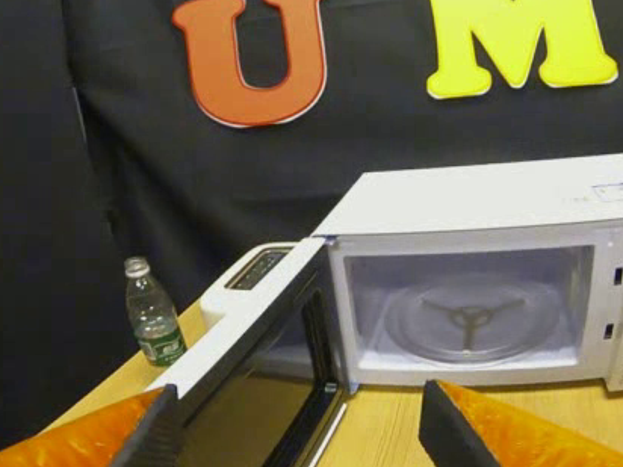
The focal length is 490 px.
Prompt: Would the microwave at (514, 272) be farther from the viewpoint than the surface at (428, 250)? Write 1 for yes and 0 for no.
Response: 1

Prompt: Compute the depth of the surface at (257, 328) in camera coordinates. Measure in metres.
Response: 0.362 metres from the camera.

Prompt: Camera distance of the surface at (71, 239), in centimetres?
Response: The surface at (71, 239) sits about 89.0 centimetres away.

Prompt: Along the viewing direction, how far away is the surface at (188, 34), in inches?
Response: Maybe 31.8 inches.

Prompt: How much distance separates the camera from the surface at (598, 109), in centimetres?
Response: 70.0 centimetres.

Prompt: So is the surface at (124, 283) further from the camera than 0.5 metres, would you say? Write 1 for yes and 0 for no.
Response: 1

